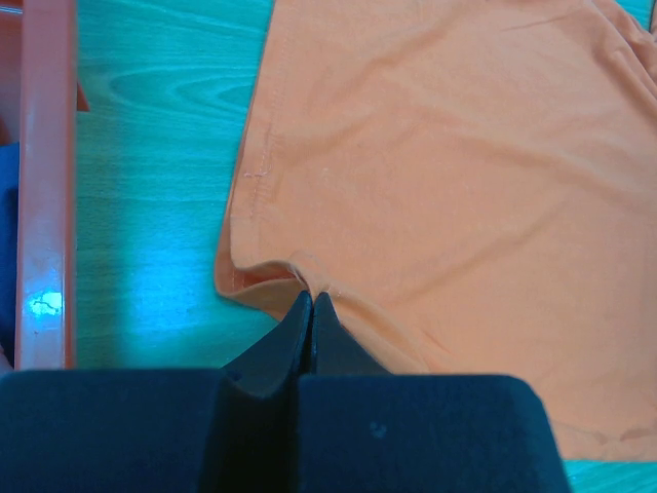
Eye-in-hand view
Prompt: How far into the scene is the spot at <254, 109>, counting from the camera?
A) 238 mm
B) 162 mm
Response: A

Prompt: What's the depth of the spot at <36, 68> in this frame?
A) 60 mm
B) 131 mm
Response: B

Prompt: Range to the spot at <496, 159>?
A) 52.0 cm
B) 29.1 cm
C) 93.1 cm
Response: B

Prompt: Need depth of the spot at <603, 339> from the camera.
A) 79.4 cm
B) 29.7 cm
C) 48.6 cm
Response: B

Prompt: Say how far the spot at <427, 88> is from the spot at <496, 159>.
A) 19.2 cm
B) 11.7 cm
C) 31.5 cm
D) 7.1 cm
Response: D

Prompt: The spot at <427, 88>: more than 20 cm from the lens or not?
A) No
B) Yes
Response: B

